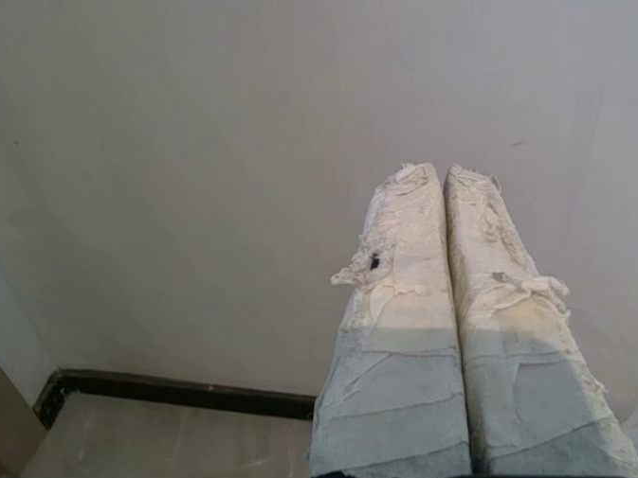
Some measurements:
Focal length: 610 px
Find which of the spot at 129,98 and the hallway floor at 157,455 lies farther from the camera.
The hallway floor at 157,455 is the more distant one.
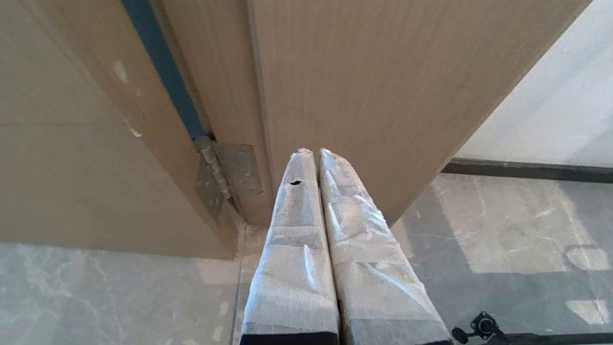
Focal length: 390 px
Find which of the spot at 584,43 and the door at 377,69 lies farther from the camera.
The spot at 584,43 is the more distant one.
